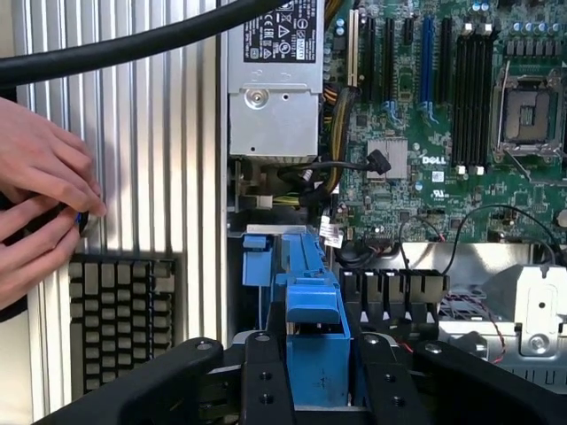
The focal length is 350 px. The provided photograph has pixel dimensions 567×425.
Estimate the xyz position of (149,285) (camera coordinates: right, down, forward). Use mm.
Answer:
(-156, 81, 405)

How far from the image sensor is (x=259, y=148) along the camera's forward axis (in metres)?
0.248

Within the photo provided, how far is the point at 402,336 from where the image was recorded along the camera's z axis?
0.323 meters

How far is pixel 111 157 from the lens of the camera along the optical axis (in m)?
0.422

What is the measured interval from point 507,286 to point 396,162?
0.166m

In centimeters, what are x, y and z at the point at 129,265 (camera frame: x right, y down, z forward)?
(-17.6, 5.6, 39.9)

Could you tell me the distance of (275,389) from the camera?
81 millimetres

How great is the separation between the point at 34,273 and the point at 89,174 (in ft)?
0.381

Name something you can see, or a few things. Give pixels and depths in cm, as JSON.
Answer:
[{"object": "keyboard", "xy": [119, 318], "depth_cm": 40.7}]

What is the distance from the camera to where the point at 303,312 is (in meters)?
0.115

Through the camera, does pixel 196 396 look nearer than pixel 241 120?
Yes

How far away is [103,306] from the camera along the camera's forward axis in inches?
15.94

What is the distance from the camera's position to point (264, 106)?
0.246 meters

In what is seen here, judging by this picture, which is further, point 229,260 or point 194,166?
point 194,166

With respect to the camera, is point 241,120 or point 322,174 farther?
point 322,174

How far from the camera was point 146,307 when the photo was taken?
1.315 feet

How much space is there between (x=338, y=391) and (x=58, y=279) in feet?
1.447

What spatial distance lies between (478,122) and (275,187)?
0.239 m
